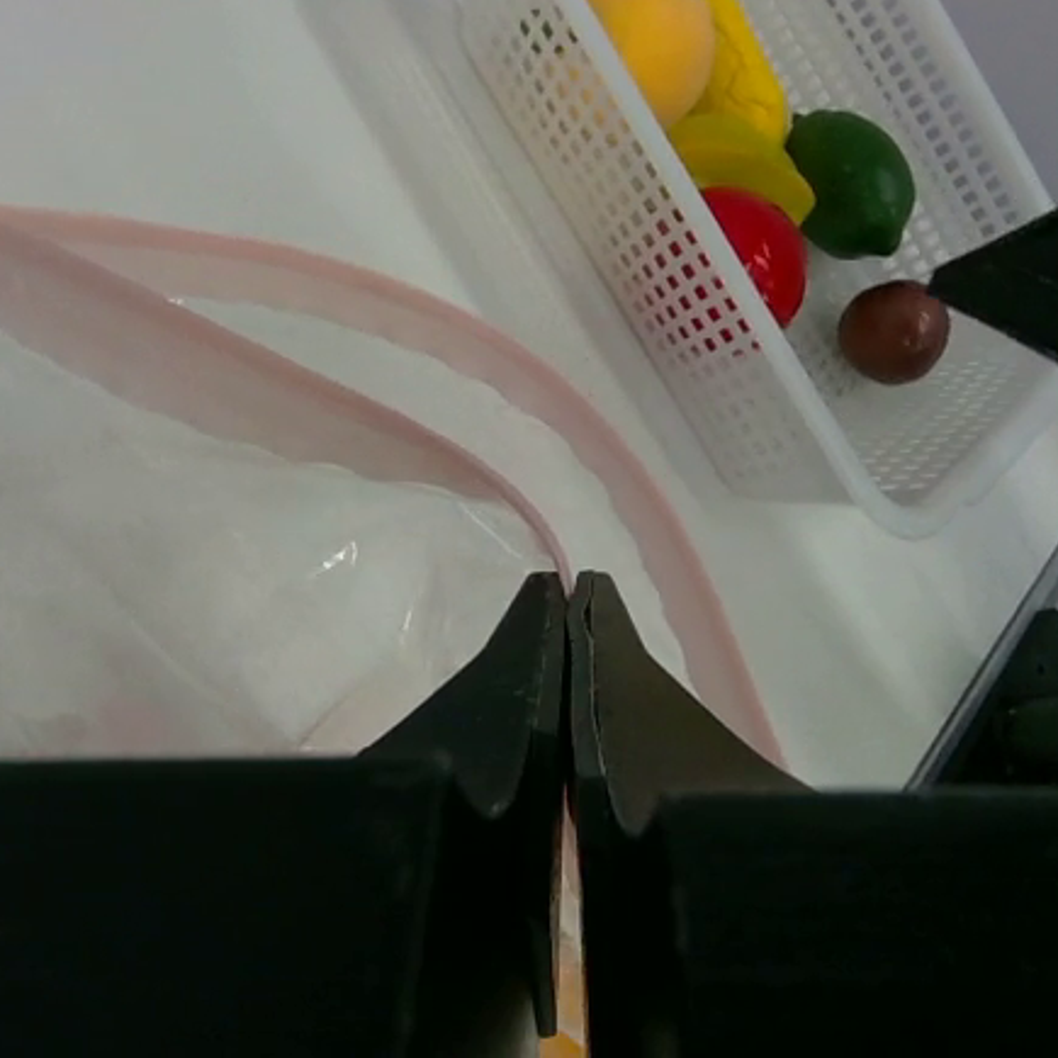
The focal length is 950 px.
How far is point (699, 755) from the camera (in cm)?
8.1
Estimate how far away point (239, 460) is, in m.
0.336
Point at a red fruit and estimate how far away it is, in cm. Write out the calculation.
Pixel: (769, 244)
Opposite edges: (737, 191), (801, 300)
Size in pixels = sqrt((801 - 737)**2 + (300 - 191)**2) = 126 px
Real size ~ 5.8 cm
Depth = focal length * real size / size in pixels = 950 * 5.8 / 126 = 43.7 cm
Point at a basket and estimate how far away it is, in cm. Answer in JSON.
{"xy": [854, 30], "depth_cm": 53.4}
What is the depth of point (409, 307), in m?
0.402
